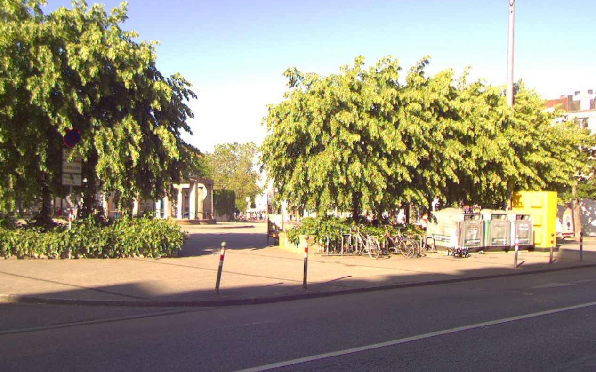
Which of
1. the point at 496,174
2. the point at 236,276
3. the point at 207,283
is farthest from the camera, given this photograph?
the point at 496,174

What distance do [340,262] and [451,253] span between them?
5303 millimetres

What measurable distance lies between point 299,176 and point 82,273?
8.58 metres

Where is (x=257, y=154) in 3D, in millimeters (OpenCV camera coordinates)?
(-1587, -1147, 17628)

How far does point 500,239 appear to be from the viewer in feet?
62.6

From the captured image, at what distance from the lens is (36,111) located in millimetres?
11937

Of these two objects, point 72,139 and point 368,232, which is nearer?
point 72,139

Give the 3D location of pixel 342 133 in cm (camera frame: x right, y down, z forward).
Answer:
(143, -165, 1558)

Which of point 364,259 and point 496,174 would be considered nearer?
point 364,259

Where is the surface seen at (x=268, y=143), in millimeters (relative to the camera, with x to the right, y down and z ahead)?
(-1157, -1569, 17813)

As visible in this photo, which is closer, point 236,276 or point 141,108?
point 236,276

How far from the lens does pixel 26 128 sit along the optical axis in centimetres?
1155

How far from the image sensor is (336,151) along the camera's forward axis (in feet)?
51.4

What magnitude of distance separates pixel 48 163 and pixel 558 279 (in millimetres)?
13425

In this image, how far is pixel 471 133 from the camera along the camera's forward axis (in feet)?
65.0

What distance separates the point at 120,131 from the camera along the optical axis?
41.6ft

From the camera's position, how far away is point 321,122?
16507mm

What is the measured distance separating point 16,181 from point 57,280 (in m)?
5.36

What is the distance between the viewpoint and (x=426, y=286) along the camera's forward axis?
10152mm

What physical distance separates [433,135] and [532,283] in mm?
8347

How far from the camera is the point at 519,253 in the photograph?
57.6 feet

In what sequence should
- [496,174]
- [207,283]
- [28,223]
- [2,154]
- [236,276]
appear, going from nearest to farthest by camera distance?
[207,283] < [236,276] < [2,154] < [28,223] < [496,174]

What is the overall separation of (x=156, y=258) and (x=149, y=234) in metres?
0.99
